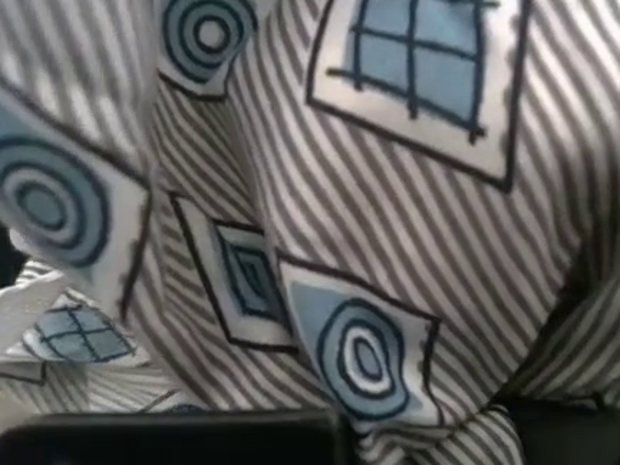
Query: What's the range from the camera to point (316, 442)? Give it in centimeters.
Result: 3.5 cm
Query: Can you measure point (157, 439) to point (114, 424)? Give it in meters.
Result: 0.003 m
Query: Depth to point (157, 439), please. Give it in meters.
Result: 0.037 m
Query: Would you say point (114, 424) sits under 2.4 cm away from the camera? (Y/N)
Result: N
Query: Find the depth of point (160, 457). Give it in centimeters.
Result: 3.7 cm
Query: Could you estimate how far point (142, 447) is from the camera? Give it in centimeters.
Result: 3.7 cm
